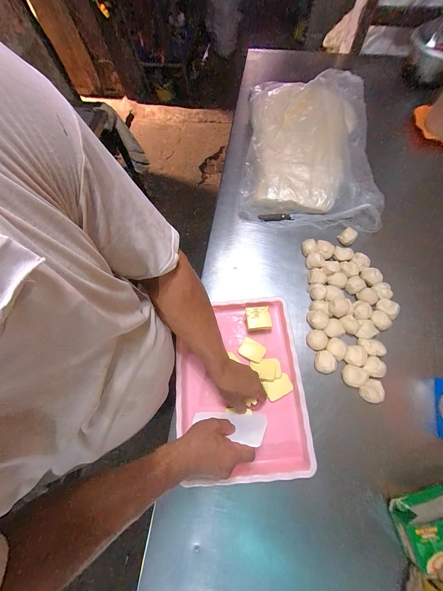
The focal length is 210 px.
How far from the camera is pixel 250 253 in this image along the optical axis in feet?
2.019

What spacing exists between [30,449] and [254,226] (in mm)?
621

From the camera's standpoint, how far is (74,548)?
26.5 cm

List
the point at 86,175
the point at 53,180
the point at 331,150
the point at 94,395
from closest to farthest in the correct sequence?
1. the point at 53,180
2. the point at 86,175
3. the point at 94,395
4. the point at 331,150

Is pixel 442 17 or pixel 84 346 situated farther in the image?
pixel 442 17

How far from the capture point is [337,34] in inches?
49.23

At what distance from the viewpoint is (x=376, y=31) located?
0.868m

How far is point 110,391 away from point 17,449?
3.75 inches

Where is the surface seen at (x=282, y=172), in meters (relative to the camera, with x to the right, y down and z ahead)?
(0.186, -0.373, 0.639)

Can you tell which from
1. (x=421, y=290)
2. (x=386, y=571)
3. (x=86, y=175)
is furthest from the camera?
(x=421, y=290)

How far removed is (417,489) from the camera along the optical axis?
0.413 meters

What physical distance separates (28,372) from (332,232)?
69.4 cm

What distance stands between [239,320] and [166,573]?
0.508 metres

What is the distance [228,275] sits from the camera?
1.969 ft

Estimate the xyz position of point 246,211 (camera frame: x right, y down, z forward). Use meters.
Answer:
(0.077, -0.249, 0.628)

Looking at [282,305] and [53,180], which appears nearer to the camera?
[53,180]

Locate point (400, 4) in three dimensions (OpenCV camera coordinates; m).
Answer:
(0.699, -1.134, 0.804)

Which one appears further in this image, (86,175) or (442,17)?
(442,17)

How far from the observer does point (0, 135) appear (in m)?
0.126

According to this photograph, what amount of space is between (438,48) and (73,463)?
1.426 metres

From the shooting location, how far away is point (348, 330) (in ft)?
1.640

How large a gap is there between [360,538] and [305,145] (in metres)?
0.965

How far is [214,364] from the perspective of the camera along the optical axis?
0.394 meters
